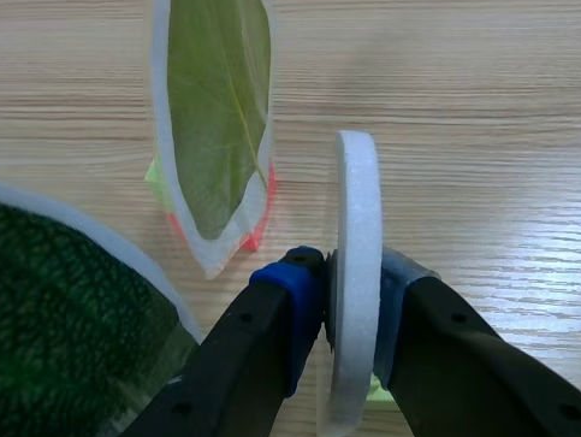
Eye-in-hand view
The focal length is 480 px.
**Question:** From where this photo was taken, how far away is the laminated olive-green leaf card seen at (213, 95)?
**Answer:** Around 11.9 cm.

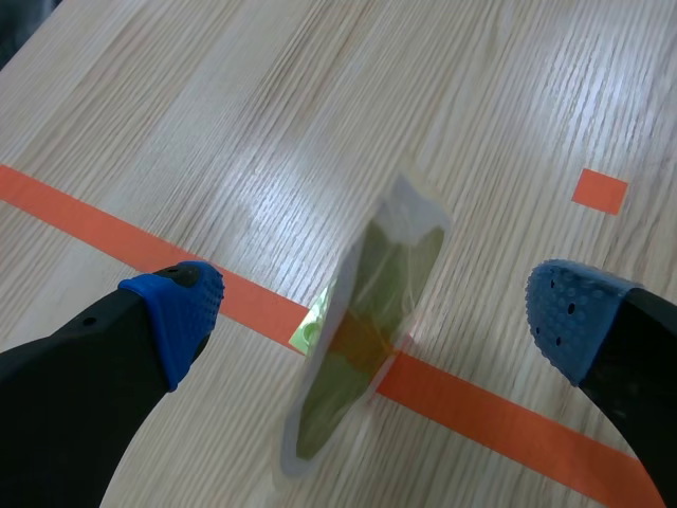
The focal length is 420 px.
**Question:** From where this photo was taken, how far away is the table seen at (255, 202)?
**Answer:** Around 22.4 cm.

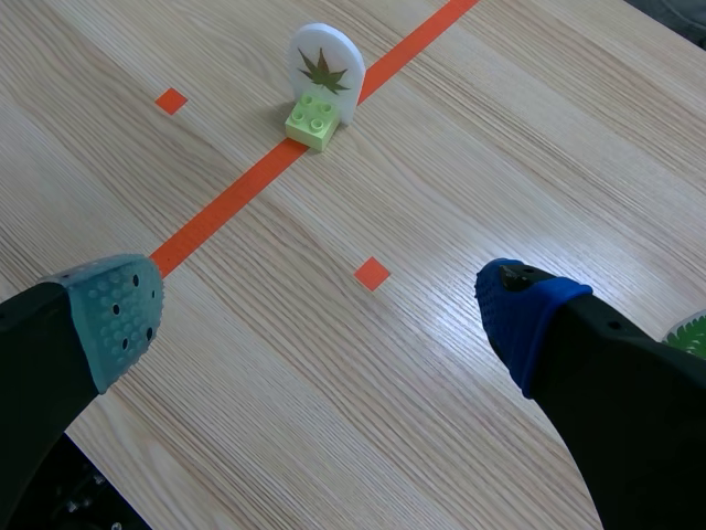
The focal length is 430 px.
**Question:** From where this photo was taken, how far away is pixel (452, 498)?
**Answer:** Around 27.1 cm.

